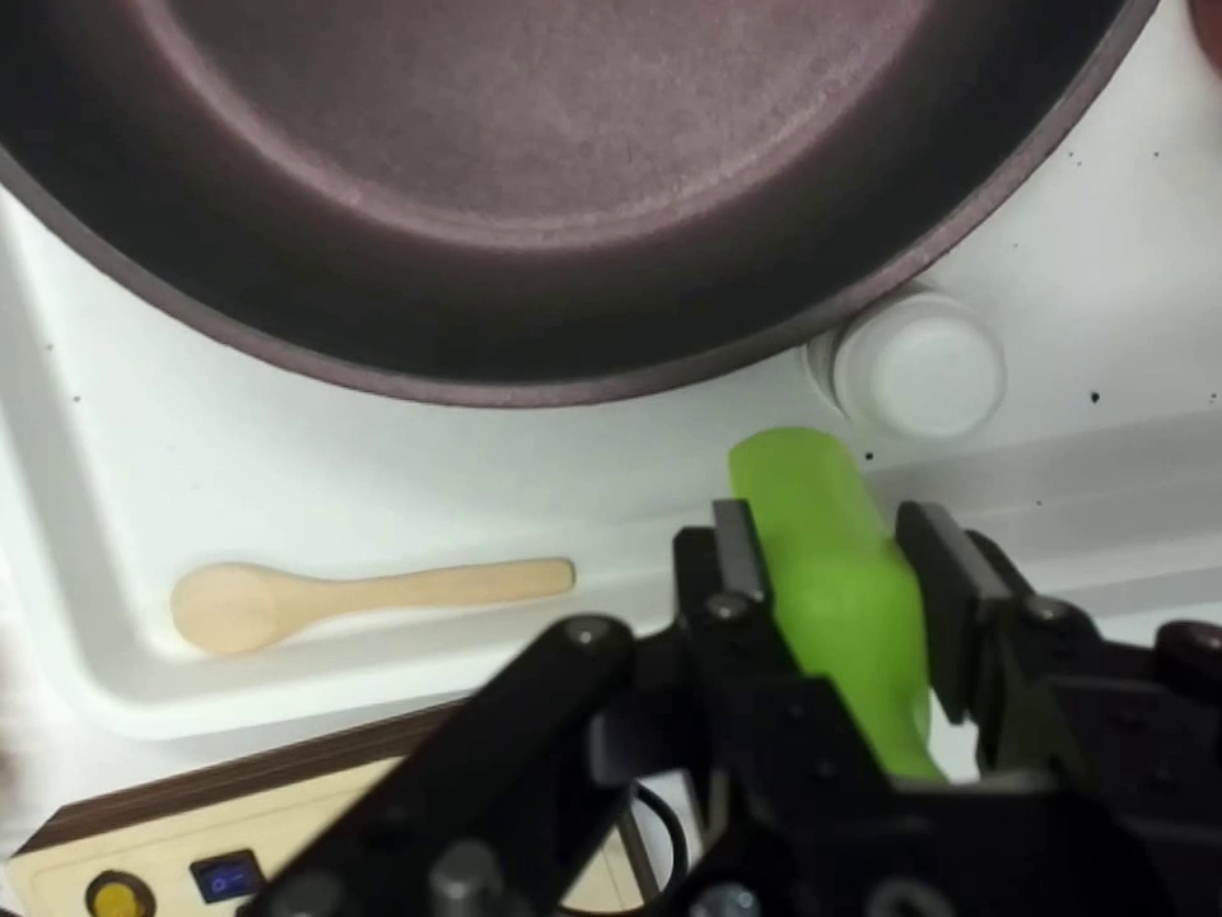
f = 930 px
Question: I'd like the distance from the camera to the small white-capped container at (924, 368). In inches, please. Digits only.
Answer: 8

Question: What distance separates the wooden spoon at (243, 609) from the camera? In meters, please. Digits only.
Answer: 0.29

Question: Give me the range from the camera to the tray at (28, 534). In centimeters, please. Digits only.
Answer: 28

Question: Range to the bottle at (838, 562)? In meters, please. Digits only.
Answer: 0.15

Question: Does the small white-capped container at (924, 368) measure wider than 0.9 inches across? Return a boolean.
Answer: true

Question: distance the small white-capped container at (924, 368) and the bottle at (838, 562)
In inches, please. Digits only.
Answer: 3

